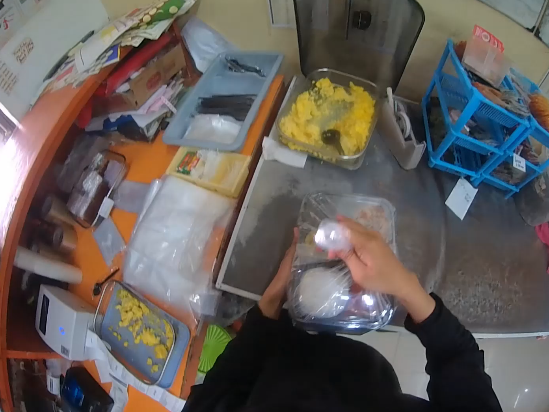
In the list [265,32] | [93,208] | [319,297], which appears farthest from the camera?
[265,32]

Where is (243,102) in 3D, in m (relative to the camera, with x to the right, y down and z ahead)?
(-0.108, -0.349, 0.767)

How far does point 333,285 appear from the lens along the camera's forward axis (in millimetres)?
355

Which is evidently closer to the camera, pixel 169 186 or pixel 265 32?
pixel 169 186

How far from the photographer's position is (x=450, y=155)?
636 millimetres

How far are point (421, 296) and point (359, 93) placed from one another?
0.706m

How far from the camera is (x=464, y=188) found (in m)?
0.606

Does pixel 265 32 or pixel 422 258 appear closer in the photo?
pixel 422 258

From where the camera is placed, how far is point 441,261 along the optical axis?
1.750 ft

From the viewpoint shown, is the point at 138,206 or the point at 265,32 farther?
the point at 265,32

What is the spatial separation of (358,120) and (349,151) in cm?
11.2

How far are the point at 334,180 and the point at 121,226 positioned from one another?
0.681 meters

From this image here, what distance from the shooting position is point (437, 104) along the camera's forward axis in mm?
673

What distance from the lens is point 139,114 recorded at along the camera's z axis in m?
0.671

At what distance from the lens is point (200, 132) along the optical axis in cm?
70.3

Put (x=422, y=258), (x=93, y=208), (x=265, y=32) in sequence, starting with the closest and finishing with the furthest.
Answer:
(x=422, y=258) → (x=93, y=208) → (x=265, y=32)

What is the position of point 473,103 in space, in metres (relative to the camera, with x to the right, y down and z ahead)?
(0.450, -0.242, 0.380)

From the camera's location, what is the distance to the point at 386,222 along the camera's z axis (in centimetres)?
38.6

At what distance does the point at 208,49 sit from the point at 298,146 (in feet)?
2.072

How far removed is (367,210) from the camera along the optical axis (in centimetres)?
40.2

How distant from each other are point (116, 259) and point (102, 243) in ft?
0.263

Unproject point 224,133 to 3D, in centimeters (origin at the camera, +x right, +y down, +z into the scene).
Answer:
(-14.8, -21.5, 69.5)

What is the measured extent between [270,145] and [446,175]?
56.9cm
